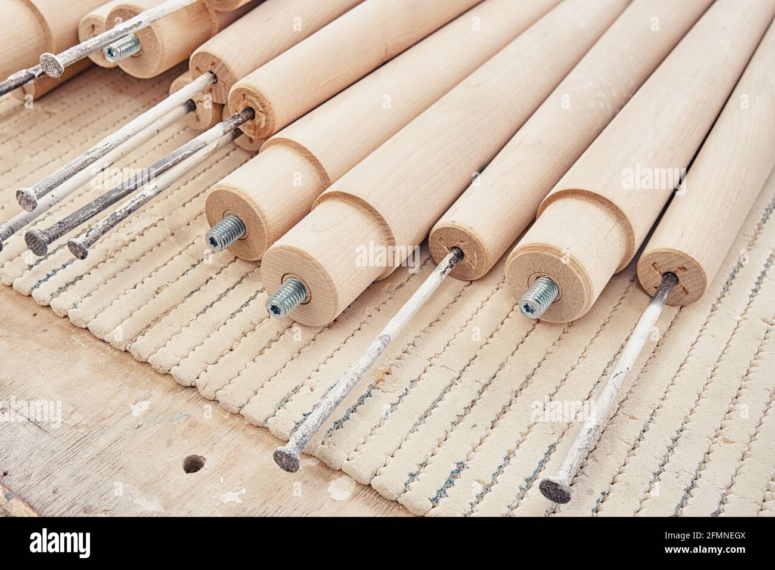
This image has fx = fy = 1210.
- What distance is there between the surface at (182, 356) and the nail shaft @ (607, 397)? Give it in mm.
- Approx. 174 millimeters.
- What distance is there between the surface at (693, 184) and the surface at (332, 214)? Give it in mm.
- Approx. 159 millimeters.
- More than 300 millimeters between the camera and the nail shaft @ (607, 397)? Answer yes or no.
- Yes.
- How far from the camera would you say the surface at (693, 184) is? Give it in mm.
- Approx. 531 millimeters.
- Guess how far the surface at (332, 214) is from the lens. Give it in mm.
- Approx. 509 millimeters.
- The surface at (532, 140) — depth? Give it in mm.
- Approx. 552 millimeters.
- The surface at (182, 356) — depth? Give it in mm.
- Approx. 502 millimeters.
